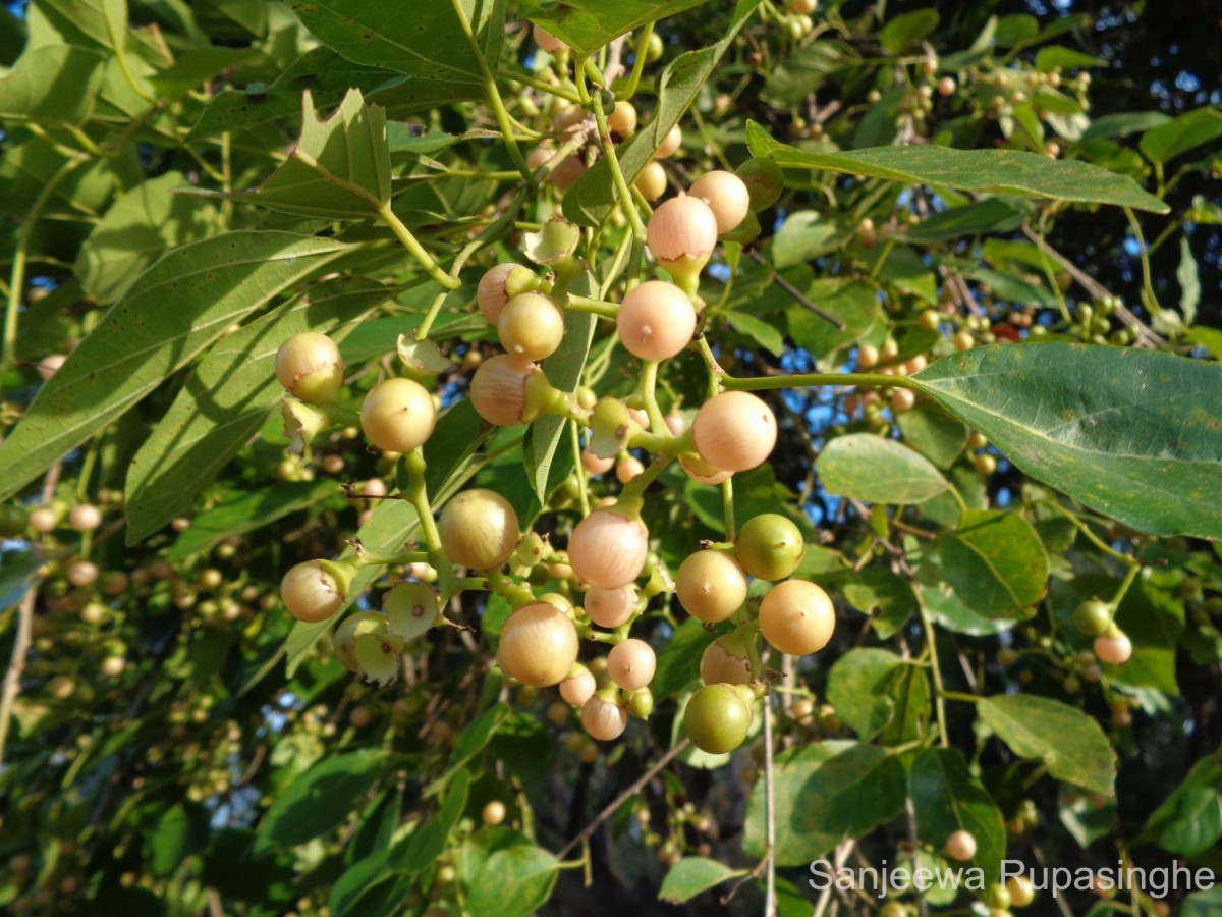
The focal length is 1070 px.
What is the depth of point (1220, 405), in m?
0.159
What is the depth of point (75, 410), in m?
0.196
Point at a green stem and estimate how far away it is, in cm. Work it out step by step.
Pixel: (415, 247)
Edge pixels: (378, 204), (453, 288)
Span in pixels = sqrt((453 - 378)^2 + (288 - 204)^2) = 113 px
Real span: about 1.9 cm
Depth = focal length * real span / span in pixels = 1070 * 1.9 / 113 = 18.0 cm
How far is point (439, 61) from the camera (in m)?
0.200
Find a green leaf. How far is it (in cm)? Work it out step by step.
Pixel: (966, 172)
Edge pixels: (751, 147), (1165, 206)
Span in pixels = sqrt((1165 - 751)^2 + (206 - 147)^2) = 418 px
Real span: about 6.8 cm
Depth = focal length * real span / span in pixels = 1070 * 6.8 / 418 = 17.4 cm
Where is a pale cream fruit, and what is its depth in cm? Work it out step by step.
Pixel: (538, 644)
Edge pixels: (528, 684), (548, 601)
Span in pixels = sqrt((548 - 528)^2 + (684 - 601)^2) = 85 px
Real span: about 1.3 cm
Depth = focal length * real span / span in pixels = 1070 * 1.3 / 85 = 16.4 cm
